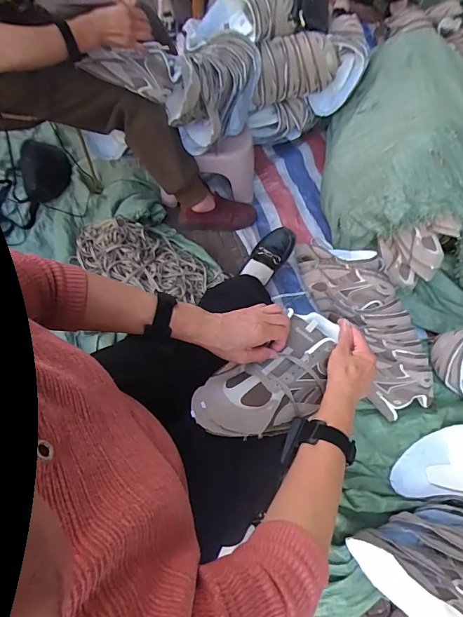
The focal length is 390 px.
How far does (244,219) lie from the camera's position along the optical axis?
3.935 ft

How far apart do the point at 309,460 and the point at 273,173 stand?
1.038 meters

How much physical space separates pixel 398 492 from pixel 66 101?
44.01 inches

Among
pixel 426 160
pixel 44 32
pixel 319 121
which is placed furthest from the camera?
pixel 319 121

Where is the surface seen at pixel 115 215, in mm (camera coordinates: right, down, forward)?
(-312, -250, 1059)

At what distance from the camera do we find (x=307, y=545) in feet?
1.224

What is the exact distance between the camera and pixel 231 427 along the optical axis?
1.711 feet

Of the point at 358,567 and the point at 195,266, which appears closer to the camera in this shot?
the point at 358,567

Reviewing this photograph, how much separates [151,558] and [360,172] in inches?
41.24

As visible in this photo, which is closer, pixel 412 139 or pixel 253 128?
pixel 412 139

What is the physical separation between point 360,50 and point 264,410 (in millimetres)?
1221

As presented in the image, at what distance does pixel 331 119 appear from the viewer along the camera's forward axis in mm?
1330

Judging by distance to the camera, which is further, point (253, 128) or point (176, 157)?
point (253, 128)

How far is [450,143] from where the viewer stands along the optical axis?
964 mm

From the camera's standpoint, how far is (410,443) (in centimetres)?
92.9

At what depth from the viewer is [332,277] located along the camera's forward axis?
3.333 feet

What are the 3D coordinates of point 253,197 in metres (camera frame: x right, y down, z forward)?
(0.068, -0.341, 1.208)

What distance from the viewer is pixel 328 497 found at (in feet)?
1.423

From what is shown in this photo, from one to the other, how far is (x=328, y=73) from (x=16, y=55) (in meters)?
0.847

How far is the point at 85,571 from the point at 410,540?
77.0 centimetres

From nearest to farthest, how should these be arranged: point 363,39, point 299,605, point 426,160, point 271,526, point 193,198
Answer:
point 299,605
point 271,526
point 426,160
point 193,198
point 363,39

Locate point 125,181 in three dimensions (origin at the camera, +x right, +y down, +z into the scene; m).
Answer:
(-0.302, -0.362, 1.126)

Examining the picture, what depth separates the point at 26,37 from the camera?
682mm
